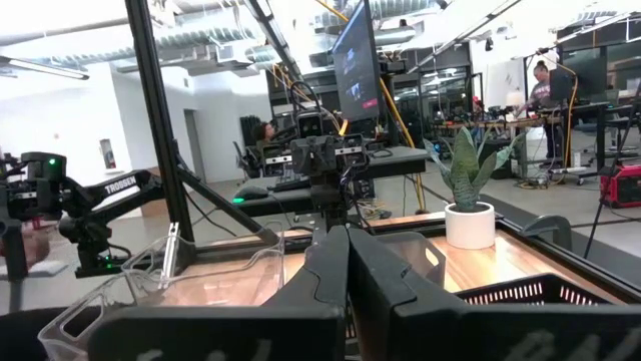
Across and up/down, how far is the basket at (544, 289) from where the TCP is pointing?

Move 284 millimetres right and 221 millimetres down.

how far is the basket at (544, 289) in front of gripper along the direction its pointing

The basket at (544, 289): 245 millimetres.

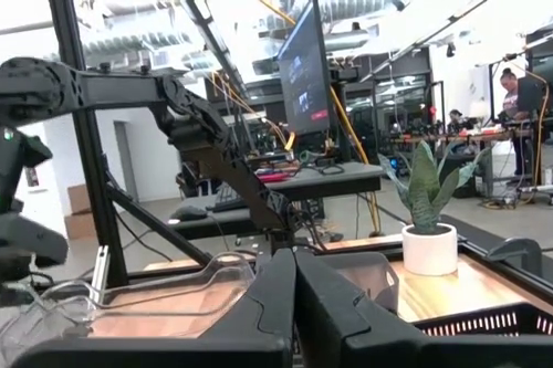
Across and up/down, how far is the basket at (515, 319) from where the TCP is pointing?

Move 290 millimetres right and 223 millimetres down.

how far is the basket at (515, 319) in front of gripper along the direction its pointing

The basket at (515, 319): 246 millimetres.

